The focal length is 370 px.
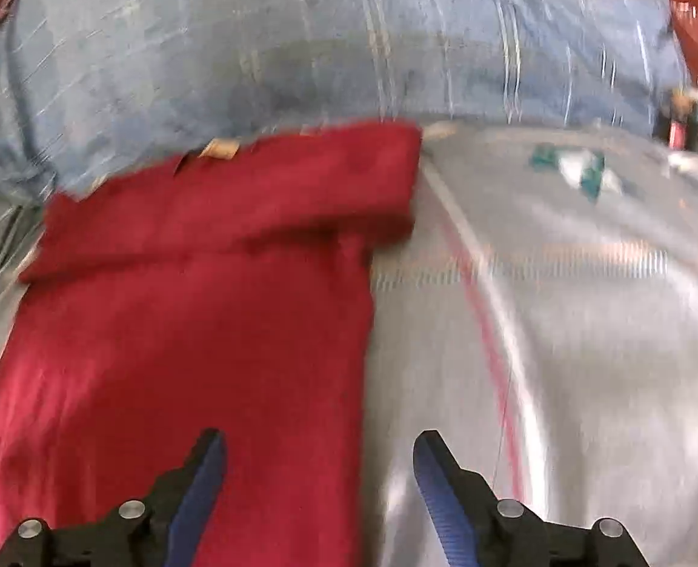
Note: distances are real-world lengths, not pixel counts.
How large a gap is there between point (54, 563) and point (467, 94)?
49.2cm

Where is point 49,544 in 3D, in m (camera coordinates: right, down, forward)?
(-0.064, 0.054, 0.045)

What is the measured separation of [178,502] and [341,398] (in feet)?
0.353

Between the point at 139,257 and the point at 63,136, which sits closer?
the point at 139,257

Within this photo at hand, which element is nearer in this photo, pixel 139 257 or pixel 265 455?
pixel 265 455

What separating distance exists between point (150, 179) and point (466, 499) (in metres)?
0.449

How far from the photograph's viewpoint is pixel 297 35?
37.5 cm

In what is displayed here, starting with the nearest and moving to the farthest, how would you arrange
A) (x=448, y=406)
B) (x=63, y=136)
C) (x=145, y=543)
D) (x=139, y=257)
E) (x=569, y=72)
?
(x=145, y=543)
(x=448, y=406)
(x=139, y=257)
(x=569, y=72)
(x=63, y=136)

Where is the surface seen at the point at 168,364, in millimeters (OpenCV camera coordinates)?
(-105, 46, 198)

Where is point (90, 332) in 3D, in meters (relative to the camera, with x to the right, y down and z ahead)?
(-0.196, 0.032, 0.235)

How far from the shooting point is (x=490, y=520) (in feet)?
0.218

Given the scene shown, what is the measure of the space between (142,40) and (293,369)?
1.630ft

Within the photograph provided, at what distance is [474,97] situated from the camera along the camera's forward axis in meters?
0.391

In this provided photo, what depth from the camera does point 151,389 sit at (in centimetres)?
18.9

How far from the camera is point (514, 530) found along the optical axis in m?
0.061

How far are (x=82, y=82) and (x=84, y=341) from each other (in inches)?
17.32

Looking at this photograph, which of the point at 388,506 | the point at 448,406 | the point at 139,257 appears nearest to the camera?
the point at 388,506

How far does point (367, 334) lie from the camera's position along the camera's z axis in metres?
0.196

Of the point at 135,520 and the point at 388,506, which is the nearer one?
the point at 135,520

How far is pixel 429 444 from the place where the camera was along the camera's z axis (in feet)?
0.320

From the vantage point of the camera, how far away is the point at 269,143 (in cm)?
36.9

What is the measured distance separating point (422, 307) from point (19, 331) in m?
0.372

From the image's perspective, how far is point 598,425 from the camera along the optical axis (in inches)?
5.42
